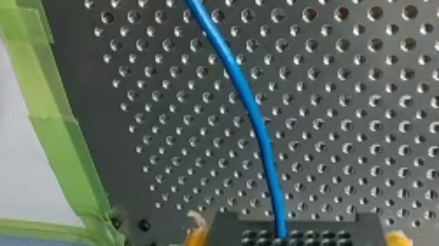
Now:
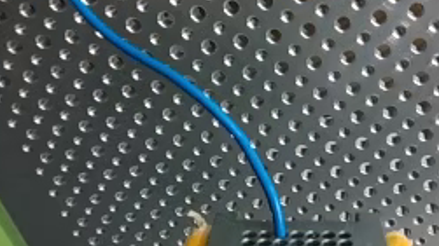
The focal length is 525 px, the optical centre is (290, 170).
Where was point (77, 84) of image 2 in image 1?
[177, 32]
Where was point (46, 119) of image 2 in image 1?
[140, 59]
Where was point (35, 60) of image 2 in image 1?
[142, 2]
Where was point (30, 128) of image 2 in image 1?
[123, 65]
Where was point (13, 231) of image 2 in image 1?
[87, 158]
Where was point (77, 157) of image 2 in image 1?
[162, 99]
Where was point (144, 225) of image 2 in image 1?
[210, 172]
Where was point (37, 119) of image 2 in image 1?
[132, 58]
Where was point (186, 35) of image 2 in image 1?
[289, 0]
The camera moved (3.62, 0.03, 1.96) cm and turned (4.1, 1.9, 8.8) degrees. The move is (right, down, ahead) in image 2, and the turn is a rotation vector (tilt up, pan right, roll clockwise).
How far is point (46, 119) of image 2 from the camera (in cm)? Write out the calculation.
In image 1: (140, 59)
Lens distortion: small
Corrected for the turn = (140, 59) rotated by (-4.1, -1.9, -8.8) degrees = (110, 122)
Parallax in x = 110 - 46 = 64 px
Pixels from centre = 110 - 290 = -180 px
Depth = (focal length · move right - pixels from centre · move ahead) / parallax = (525 · 3.62 - (-180) · 1.96) / 64 = (1900.5 - (-352.8)) / 64 = 2253.3 / 64 = 35.2 cm
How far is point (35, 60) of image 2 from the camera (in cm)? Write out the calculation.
In image 1: (142, 2)
Lens distortion: small
Corrected for the turn = (142, 2) rotated by (-4.1, -1.9, -8.8) degrees = (105, 66)
Parallax in x = 105 - 35 = 70 px
Pixels from centre = 105 - 290 = -185 px
Depth = (focal length · move right - pixels from centre · move ahead) / parallax = (525 · 3.62 - (-185) · 1.96) / 70 = (1900.5 - (-362.6)) / 70 = 2263.1 / 70 = 32.3 cm
